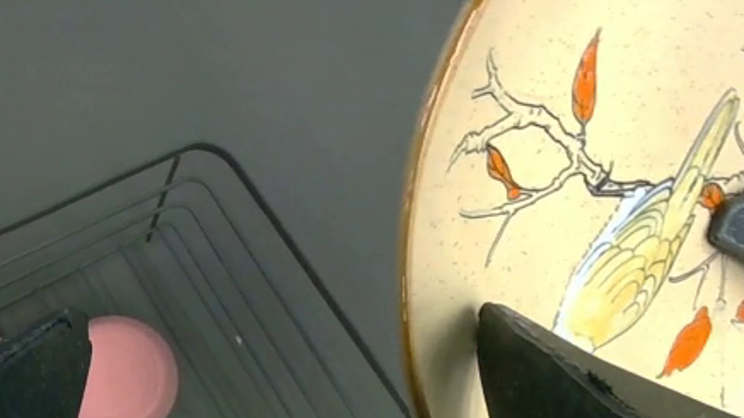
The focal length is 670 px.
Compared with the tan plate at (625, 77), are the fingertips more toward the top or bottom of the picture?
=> Bottom.
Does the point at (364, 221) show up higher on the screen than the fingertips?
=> Yes.
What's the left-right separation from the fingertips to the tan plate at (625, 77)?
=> Right by 8.1 centimeters.
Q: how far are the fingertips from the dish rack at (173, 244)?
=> 36.4 centimeters.
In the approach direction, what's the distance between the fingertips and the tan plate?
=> 4.9 centimeters.
